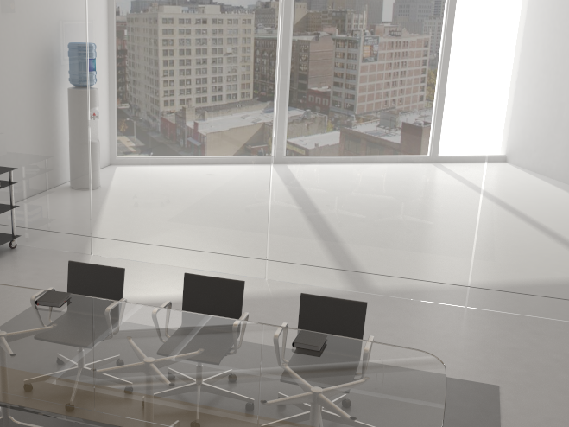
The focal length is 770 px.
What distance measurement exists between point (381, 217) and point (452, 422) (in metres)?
2.43

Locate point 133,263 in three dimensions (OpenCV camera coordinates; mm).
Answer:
(-1530, 502, 7661)

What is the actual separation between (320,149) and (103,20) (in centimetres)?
239

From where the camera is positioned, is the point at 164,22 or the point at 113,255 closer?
the point at 164,22

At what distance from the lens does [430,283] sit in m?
7.04

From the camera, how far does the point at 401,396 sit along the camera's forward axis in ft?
12.4

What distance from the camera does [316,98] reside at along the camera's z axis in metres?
6.90

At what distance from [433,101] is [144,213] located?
297cm

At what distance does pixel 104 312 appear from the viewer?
4.55 m

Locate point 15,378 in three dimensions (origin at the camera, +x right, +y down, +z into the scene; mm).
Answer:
(-1332, 813, 3677)

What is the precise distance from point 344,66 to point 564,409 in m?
3.30

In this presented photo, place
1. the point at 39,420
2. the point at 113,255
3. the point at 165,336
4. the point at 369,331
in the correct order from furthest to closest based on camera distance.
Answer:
the point at 113,255 > the point at 369,331 > the point at 39,420 > the point at 165,336

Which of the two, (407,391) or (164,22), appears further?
(164,22)

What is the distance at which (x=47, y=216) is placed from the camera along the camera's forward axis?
7.85m

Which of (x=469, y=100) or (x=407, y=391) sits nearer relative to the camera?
(x=407, y=391)

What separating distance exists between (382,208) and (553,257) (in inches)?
59.5

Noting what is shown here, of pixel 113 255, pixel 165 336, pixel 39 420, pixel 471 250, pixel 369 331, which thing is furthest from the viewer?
pixel 113 255

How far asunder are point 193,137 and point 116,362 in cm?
366

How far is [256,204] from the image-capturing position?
286 inches

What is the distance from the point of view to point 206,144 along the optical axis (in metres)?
7.25

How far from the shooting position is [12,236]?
25.8 feet

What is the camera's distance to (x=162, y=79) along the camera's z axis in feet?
23.6

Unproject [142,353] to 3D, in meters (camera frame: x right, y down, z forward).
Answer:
(-0.76, 0.75, 4.03)
